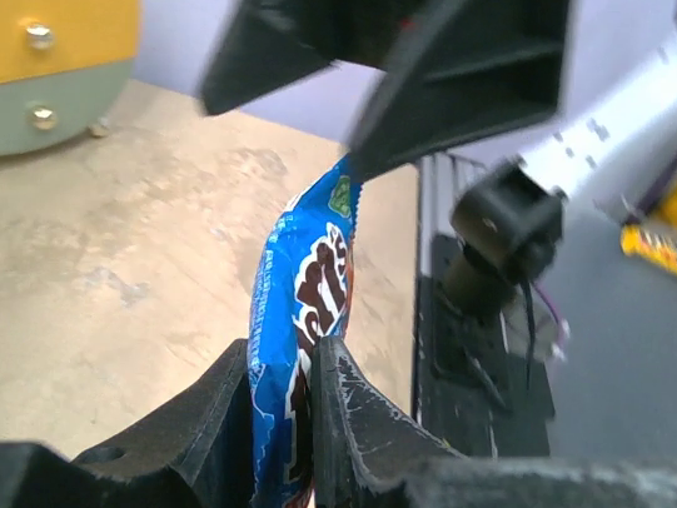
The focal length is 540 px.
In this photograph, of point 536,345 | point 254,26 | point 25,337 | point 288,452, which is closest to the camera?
point 288,452

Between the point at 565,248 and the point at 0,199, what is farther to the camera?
the point at 565,248

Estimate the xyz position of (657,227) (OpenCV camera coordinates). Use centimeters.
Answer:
(44.3, -3.7, 76.0)

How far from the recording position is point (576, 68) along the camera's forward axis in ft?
2.151

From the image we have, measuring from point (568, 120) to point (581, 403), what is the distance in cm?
38.0

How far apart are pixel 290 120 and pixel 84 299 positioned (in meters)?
0.410

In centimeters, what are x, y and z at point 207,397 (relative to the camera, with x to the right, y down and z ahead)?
(-2.4, 2.6, 9.6)

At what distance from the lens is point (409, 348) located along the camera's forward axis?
0.487m

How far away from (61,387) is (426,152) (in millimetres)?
321

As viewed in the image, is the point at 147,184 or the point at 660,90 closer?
the point at 660,90

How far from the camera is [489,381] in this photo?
18.20 inches

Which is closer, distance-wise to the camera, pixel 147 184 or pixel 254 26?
pixel 254 26

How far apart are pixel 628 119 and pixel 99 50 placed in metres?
0.471

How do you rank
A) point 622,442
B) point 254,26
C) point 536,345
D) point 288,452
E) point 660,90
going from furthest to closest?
1. point 536,345
2. point 622,442
3. point 660,90
4. point 254,26
5. point 288,452

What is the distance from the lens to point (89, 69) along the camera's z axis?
50.6cm

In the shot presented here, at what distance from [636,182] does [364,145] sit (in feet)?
2.283

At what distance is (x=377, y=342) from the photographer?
481 mm

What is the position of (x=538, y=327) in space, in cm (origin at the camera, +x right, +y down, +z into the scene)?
(20.0, 7.4, 54.6)

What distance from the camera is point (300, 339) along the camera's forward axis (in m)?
0.126

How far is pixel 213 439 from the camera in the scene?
78mm

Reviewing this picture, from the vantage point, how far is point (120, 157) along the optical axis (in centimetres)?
57.2

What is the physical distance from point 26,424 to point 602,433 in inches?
17.68

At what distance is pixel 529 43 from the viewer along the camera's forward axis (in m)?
0.174
